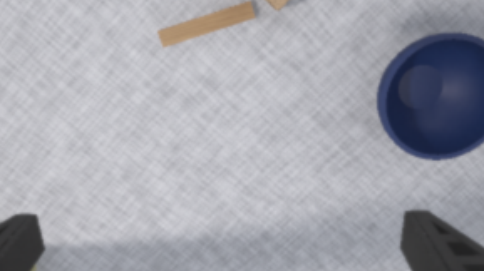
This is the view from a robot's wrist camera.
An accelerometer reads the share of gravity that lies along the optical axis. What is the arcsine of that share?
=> 72°
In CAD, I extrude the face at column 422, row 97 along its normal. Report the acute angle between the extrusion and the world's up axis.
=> 1°
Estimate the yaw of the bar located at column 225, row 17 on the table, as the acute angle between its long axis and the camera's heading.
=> 77°
